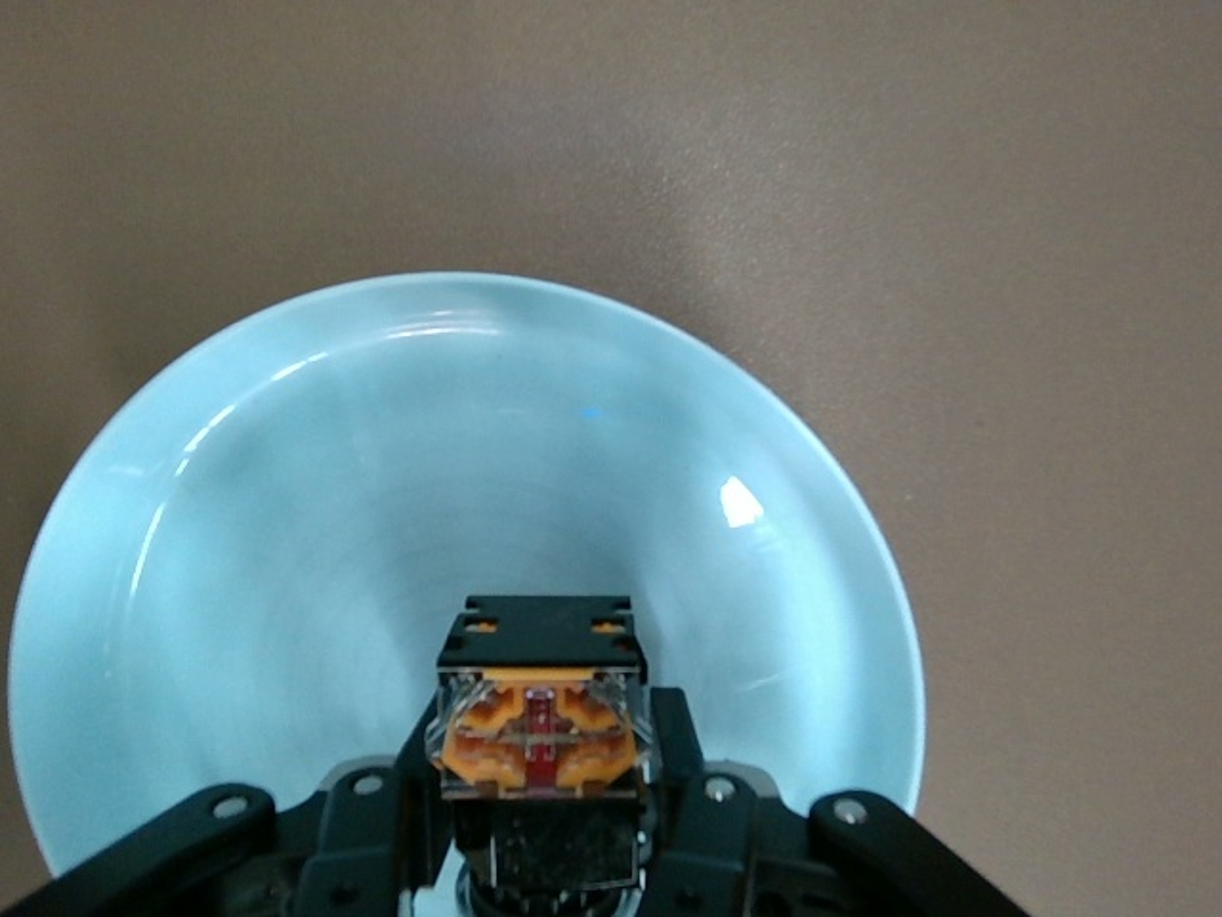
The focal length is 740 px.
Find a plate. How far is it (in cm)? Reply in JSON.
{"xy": [384, 449], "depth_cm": 15.0}
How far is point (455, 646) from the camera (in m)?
0.128
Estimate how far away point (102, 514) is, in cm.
14.2
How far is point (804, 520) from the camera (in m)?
0.148
